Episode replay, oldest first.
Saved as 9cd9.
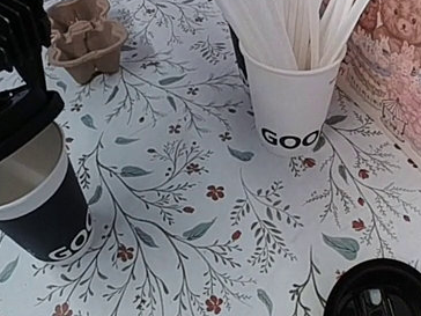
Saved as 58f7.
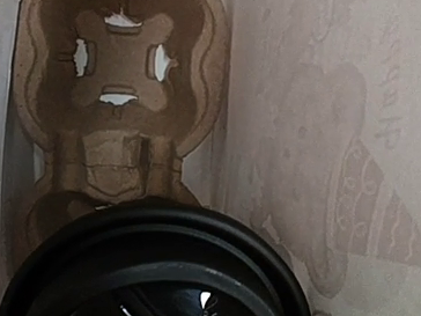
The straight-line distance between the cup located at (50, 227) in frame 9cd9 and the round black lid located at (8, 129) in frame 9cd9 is 8.9 centimetres.
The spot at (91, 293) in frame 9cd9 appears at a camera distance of 29.5 centimetres.
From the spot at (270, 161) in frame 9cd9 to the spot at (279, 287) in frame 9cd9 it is 12.5 centimetres.
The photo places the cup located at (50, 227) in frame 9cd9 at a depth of 26.5 centimetres.
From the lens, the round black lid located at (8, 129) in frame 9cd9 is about 20.8 centimetres away.
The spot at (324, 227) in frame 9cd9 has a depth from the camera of 31.9 centimetres.
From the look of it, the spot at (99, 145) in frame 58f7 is 16.6 centimetres from the camera.
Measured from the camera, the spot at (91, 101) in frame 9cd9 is 45.6 centimetres away.
